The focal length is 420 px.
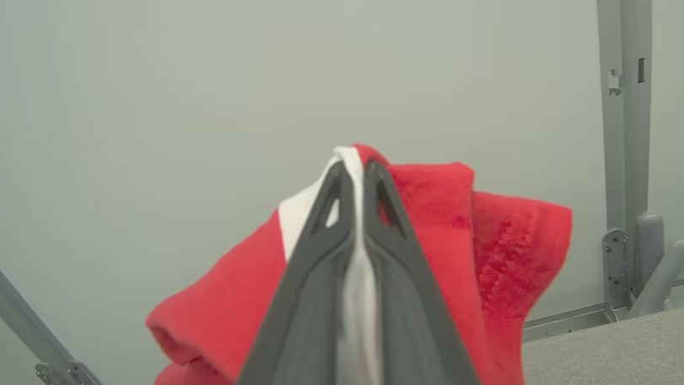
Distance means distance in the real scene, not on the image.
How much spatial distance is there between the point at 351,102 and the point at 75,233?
477 millimetres

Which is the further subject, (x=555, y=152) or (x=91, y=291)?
(x=91, y=291)

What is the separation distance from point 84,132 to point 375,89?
0.406 m

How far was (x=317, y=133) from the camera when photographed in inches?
21.94

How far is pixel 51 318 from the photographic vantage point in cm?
73.2

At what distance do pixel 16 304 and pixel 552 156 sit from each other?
0.893 m

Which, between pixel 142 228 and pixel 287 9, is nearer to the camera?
pixel 287 9

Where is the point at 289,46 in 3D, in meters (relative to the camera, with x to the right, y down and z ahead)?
(-0.066, -0.184, 0.503)

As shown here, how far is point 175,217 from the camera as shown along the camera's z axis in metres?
0.627

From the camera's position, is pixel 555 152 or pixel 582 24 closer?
pixel 582 24

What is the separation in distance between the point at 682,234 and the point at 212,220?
28.86 inches

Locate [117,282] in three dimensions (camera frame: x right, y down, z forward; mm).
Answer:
(-368, 147, 689)

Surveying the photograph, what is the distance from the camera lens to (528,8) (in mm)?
476

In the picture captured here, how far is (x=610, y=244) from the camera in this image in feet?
2.103

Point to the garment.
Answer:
(514,251)

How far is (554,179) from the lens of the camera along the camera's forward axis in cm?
58.6

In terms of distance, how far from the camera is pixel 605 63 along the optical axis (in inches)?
19.97

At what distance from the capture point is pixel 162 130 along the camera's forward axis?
1.836 feet
